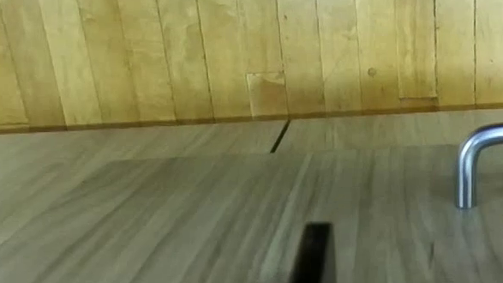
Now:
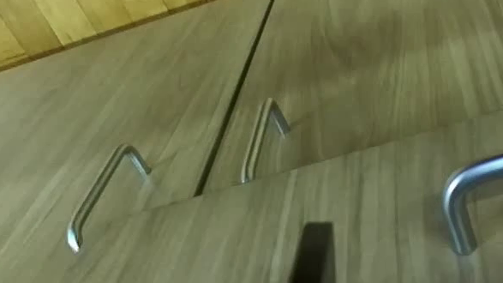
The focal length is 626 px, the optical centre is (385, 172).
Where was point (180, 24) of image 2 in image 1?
[190, 134]
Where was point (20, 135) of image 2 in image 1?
[20, 196]
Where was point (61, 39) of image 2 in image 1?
[67, 120]
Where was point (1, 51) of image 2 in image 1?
[5, 116]
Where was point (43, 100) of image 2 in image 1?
[46, 170]
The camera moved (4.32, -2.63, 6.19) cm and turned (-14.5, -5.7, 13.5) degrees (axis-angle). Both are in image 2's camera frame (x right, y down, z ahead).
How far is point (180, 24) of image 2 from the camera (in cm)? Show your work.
Same point in image 1: (190, 134)
Lens distortion: small
Without the rotation = (190, 134) rotated by (14.5, 5.7, -13.5) degrees = (228, 15)
Disparity in x = 228 − 180 = 48 px
Pixels from centre = 228 − 385 = -157 px
Depth = (focal length × move right − pixels from centre × move ahead) / disparity = (626 × 4.32 − (-157) × 6.19) / 48 = (2704.32 − (-971.83)) / 48 = 3676.15 / 48 = 76.6 cm
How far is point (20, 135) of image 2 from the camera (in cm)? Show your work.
Same point in image 1: (20, 196)
Lens distortion: small
Without the rotation = (20, 196) rotated by (14.5, 5.7, -13.5) degrees = (94, 115)
Disparity in x = 94 − 20 = 74 px
Pixels from centre = 94 − 385 = -291 px
Depth = (focal length × move right − pixels from centre × move ahead) / disparity = (626 × 4.32 − (-291) × 6.19) / 74 = (2704.32 − (-1801.29)) / 74 = 4505.61 / 74 = 60.9 cm
